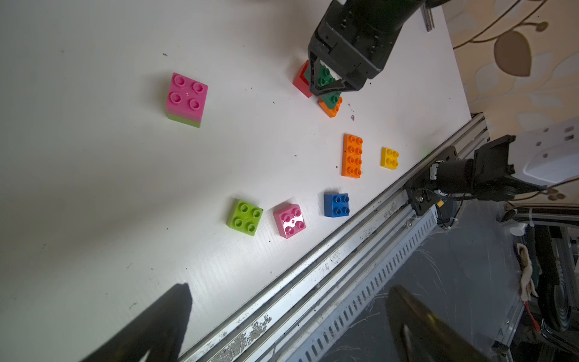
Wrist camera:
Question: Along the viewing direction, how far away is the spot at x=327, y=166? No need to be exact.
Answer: About 0.31 m.

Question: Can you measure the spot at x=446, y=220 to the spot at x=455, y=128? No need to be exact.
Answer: About 0.21 m.

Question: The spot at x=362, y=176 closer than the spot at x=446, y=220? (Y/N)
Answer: Y.

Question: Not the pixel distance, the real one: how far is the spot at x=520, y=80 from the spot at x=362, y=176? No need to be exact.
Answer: About 0.51 m.

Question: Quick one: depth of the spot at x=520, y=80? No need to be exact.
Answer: About 0.49 m.

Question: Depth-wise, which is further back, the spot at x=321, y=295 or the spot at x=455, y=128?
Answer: The spot at x=455, y=128.

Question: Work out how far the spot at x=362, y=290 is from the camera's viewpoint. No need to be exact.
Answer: About 0.32 m.

